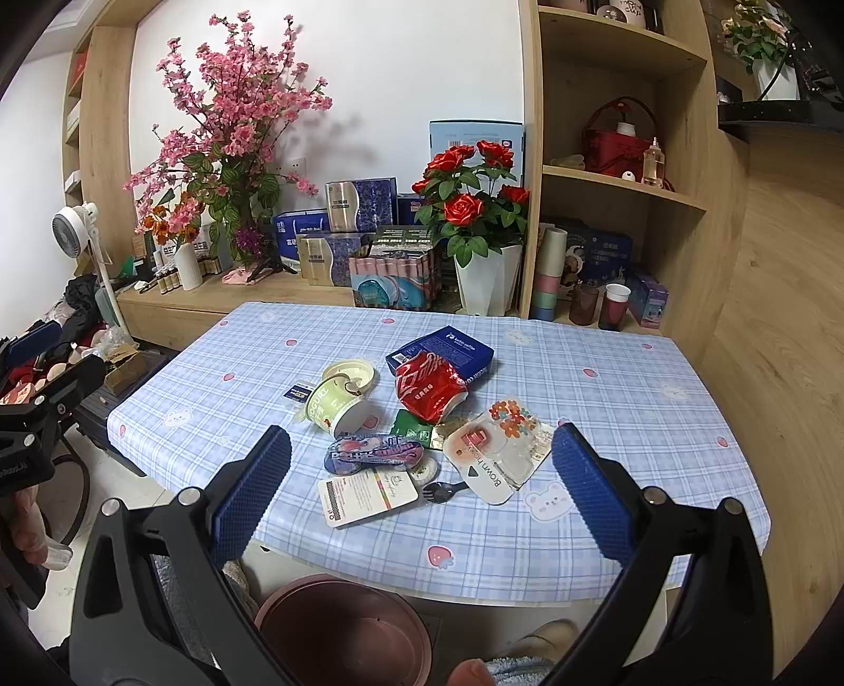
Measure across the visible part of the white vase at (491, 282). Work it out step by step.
Actual size ≈ 13.7 cm
Edges: (459, 288), (515, 279)
Apparent size = sqrt((515 - 459)^2 + (288 - 279)^2) = 57 px
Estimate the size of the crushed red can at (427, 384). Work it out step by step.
Actual size ≈ 9.2 cm
Edges: (406, 362), (451, 410)
Apparent size = sqrt((451 - 406)^2 + (410 - 362)^2) = 66 px
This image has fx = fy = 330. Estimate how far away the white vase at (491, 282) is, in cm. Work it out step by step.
Distance from the camera = focal length * actual size / apparent size = 330 * 13.7 / 57 = 79.3 cm
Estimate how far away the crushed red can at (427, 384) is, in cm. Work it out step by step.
Distance from the camera = focal length * actual size / apparent size = 330 * 9.2 / 66 = 46.0 cm
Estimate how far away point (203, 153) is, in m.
0.806
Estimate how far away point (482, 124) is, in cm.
76.5
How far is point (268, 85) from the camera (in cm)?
80.6
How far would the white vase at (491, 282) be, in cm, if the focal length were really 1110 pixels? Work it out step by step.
Distance from the camera = focal length * actual size / apparent size = 1110 * 13.7 / 57 = 266.8 cm
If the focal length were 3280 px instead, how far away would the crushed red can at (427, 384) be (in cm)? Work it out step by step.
Distance from the camera = focal length * actual size / apparent size = 3280 * 9.2 / 66 = 457.2 cm
